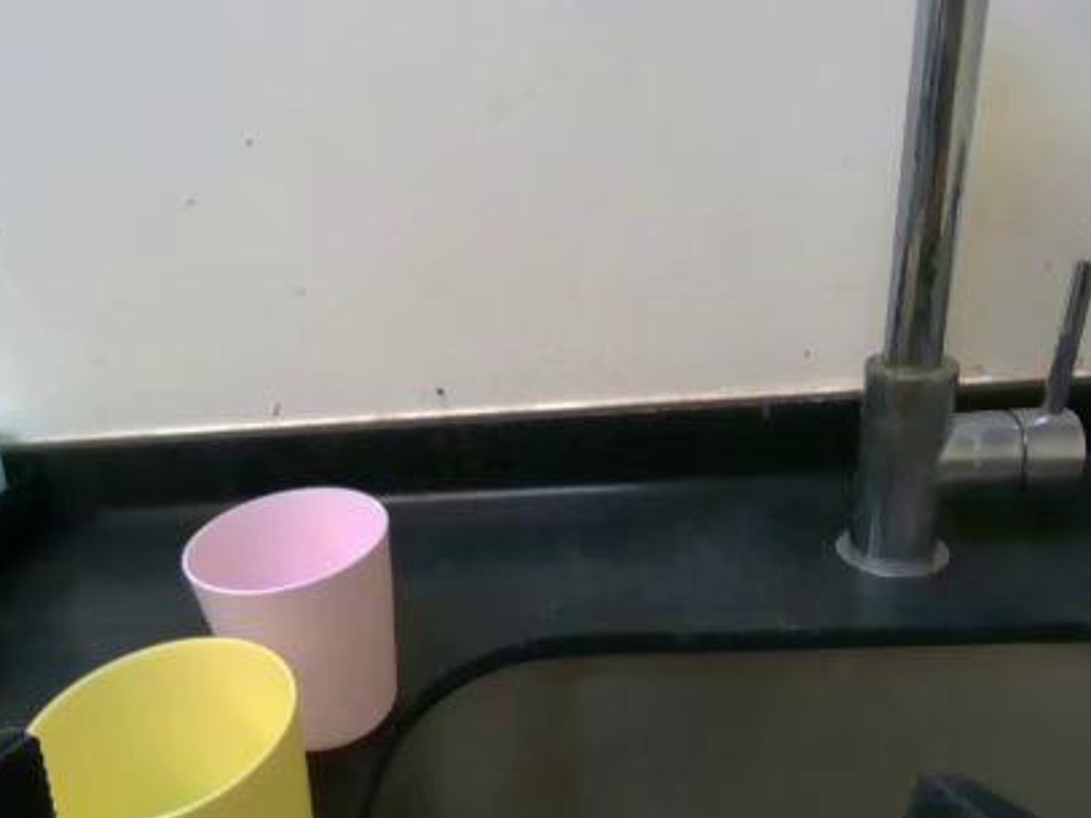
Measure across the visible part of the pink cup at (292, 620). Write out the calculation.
Physical span ≈ 6.5 cm
Opposite edges: (213, 625), (393, 614)
Span in the image = √((393 − 213)² + (625 − 614)²) = 180 px
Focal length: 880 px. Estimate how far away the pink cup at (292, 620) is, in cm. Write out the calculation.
Depth = focal length × physical span / span in the image = 880 × 6.5 / 180 = 31.8 cm
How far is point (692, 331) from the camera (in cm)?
47.3
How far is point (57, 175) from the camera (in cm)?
47.4
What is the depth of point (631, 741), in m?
0.394
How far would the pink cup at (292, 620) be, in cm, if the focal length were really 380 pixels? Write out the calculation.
Depth = focal length × physical span / span in the image = 380 × 6.5 / 180 = 13.7 cm
